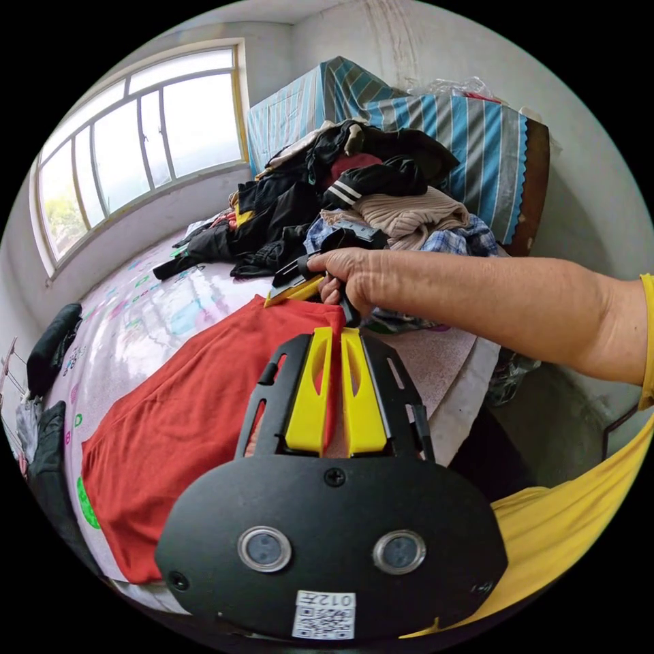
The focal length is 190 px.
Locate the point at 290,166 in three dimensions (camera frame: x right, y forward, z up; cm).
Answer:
(-17.6, 69.0, 78.3)

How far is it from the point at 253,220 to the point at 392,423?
0.884m

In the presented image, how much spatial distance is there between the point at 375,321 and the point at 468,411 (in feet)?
0.810

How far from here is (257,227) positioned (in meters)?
0.696

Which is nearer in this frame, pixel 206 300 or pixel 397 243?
pixel 397 243

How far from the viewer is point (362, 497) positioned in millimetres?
41

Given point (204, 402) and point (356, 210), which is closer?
point (204, 402)

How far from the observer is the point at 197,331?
0.441m

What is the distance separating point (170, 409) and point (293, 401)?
363 mm

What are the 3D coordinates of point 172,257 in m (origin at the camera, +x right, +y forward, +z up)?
(-1.021, 0.949, 0.491)

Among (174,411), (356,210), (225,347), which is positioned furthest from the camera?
(356,210)

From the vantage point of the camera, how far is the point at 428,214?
387mm

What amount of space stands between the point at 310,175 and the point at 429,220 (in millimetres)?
519

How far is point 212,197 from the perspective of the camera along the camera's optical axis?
1701 mm

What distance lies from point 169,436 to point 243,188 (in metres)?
1.062

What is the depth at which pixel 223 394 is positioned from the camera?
288 mm

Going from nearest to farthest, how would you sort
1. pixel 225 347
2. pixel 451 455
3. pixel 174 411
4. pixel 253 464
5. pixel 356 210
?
pixel 253 464 → pixel 451 455 → pixel 174 411 → pixel 225 347 → pixel 356 210

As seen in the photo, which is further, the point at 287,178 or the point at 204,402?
the point at 287,178

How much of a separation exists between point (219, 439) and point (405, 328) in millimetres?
394

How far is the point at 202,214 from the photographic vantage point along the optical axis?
5.692 feet

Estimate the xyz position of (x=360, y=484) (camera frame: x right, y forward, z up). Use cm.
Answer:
(0.9, 4.5, -4.4)

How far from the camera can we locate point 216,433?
0.238 metres

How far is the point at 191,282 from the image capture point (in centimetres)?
64.6
